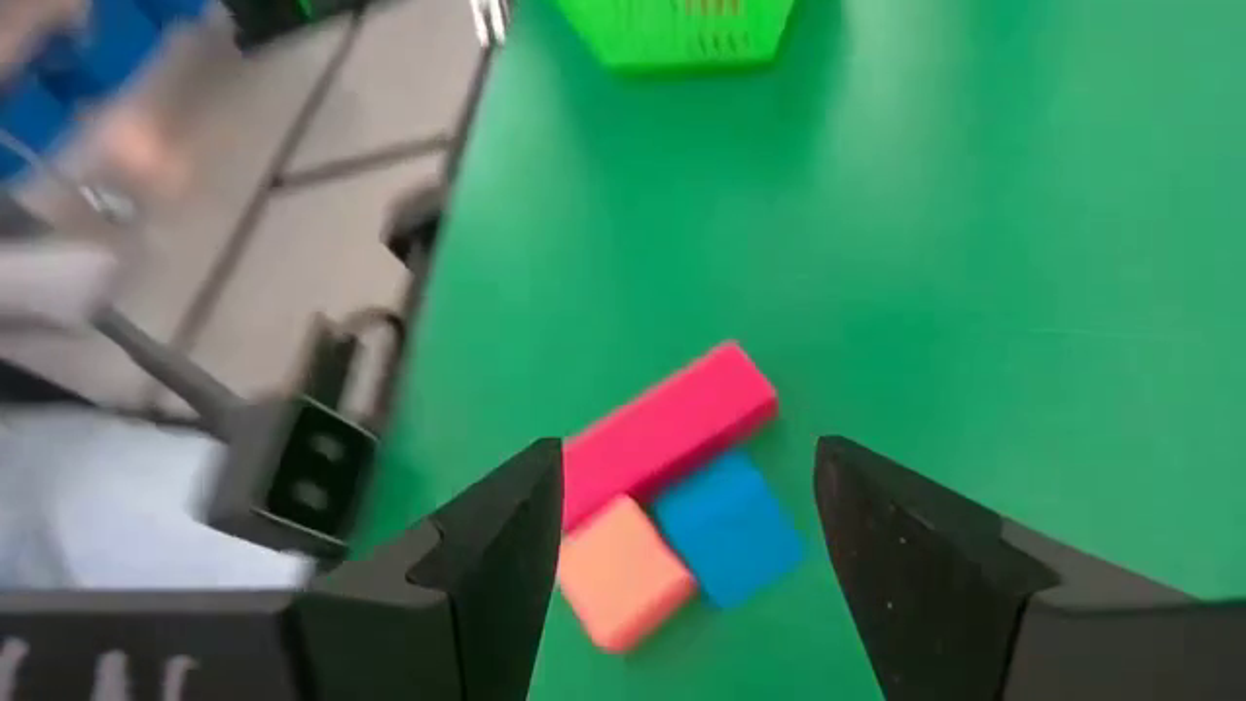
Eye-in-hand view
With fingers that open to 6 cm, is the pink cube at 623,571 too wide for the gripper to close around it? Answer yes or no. No
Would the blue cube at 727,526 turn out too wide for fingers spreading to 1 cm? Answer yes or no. Yes
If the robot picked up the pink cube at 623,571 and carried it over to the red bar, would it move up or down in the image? Up
